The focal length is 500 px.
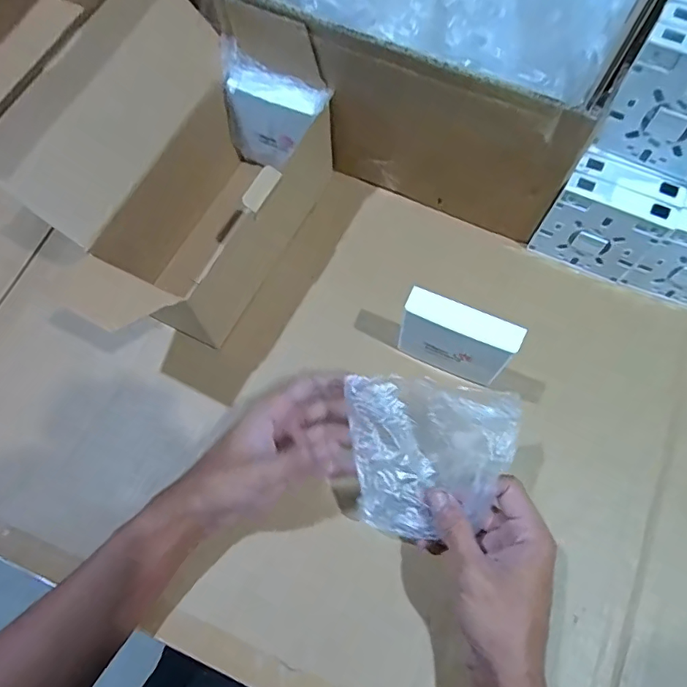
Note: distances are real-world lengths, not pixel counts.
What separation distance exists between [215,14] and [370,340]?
0.286m

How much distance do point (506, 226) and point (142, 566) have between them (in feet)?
1.358

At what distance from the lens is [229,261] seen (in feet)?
1.475

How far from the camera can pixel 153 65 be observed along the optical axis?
15.77 inches

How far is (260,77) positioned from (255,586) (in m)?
0.413

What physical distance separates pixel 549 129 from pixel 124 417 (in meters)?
0.400

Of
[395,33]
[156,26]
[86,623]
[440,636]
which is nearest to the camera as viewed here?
[86,623]

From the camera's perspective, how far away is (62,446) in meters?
0.414

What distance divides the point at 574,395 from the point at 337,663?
0.290 m

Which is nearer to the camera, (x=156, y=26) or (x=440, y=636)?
(x=440, y=636)

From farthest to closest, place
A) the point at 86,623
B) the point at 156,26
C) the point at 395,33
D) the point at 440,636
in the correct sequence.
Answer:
the point at 395,33 → the point at 156,26 → the point at 440,636 → the point at 86,623

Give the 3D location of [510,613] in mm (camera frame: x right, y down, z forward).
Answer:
(102, 167, 295)

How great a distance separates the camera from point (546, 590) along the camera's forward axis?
12.16 inches

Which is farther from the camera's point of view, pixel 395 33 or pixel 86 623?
pixel 395 33

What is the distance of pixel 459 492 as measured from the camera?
1.126 ft

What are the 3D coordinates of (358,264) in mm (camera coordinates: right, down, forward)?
(13, -70, 468)

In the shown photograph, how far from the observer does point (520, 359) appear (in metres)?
0.446

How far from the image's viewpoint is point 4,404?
42.0 centimetres

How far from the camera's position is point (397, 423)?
34.8 cm

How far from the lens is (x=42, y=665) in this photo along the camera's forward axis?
0.306 metres

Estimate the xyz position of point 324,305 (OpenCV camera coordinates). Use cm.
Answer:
(-1.8, -3.2, 45.7)

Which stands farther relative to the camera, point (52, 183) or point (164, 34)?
point (164, 34)

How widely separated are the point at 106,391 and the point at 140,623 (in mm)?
193
